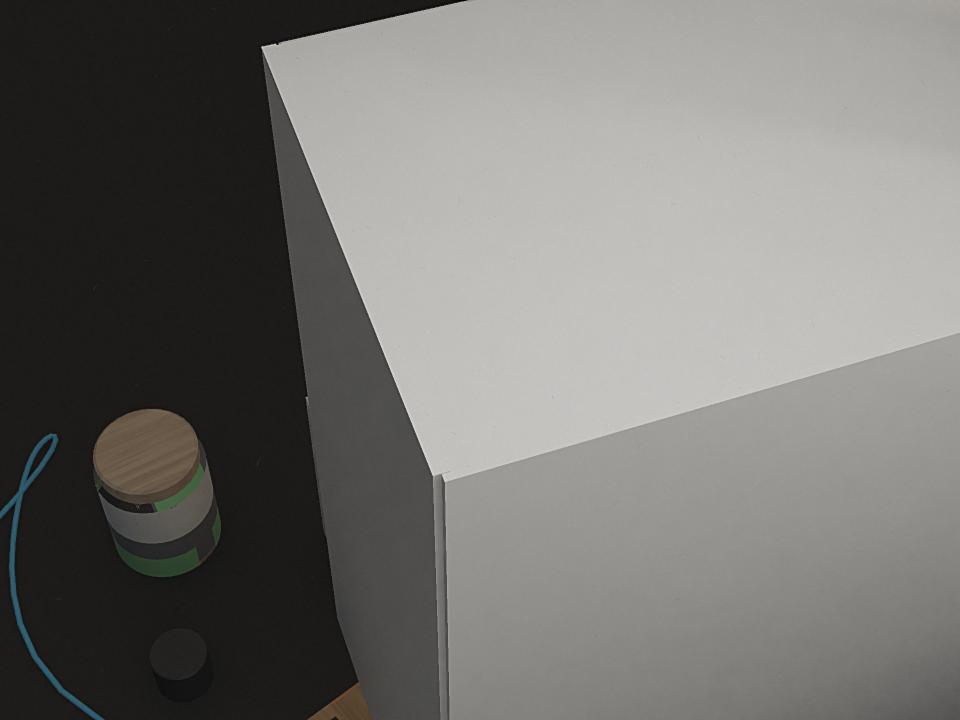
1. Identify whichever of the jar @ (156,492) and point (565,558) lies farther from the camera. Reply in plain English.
It's the jar @ (156,492).
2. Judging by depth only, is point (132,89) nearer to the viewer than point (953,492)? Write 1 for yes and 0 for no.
0
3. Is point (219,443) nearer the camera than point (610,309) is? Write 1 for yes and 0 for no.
0
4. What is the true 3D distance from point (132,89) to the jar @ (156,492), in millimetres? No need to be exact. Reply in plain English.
I get 521 mm.
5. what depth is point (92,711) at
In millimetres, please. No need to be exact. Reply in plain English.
Estimated at 1064 mm.
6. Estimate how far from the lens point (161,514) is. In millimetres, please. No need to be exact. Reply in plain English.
I'd estimate 1062 mm.
